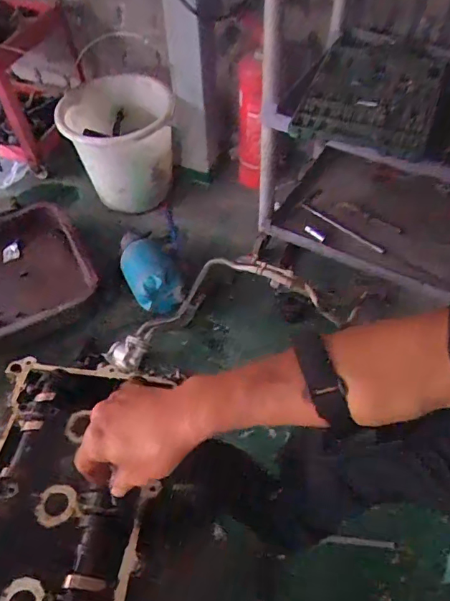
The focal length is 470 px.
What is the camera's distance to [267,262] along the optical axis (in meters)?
1.22

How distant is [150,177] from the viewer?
1.20m

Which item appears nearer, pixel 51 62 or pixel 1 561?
pixel 1 561

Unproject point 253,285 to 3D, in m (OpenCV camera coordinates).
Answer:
(0.073, -0.040, 1.215)

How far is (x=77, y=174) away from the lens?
1.53 m

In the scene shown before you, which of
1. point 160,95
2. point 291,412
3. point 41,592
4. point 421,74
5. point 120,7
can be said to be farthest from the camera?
point 120,7

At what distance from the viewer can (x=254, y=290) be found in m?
1.23

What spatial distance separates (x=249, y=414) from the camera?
37.1 centimetres

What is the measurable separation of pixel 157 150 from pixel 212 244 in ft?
0.94

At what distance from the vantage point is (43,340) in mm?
1183

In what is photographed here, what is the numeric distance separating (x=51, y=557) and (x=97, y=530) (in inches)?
1.74

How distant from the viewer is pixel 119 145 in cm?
128.0

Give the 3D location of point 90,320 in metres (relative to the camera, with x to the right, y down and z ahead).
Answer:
(-0.350, 0.053, 1.227)

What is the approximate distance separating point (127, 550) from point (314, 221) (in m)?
0.87

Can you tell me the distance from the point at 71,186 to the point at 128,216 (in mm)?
287

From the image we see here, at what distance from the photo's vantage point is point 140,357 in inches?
43.86

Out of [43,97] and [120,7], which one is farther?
[43,97]

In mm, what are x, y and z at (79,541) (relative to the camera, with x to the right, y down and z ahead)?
(-135, 224, 438)

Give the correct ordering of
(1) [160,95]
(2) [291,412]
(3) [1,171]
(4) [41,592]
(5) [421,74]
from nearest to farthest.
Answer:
(5) [421,74] < (2) [291,412] < (4) [41,592] < (1) [160,95] < (3) [1,171]

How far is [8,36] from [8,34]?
0.132 ft

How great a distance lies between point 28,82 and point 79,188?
1.220 feet

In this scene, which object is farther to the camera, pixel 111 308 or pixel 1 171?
pixel 1 171

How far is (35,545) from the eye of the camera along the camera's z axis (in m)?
0.43
